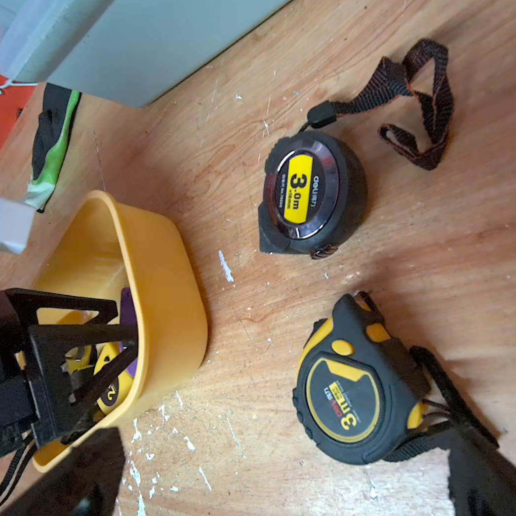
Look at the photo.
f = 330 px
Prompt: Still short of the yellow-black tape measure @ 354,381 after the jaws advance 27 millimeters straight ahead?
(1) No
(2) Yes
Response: 2

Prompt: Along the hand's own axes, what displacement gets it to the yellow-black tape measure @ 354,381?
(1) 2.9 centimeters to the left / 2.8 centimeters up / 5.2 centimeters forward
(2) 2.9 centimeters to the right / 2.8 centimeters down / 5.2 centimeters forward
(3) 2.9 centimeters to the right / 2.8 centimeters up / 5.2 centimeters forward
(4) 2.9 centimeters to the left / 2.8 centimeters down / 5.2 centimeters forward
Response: 2

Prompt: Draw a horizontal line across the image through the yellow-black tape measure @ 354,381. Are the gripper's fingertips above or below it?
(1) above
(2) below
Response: 2

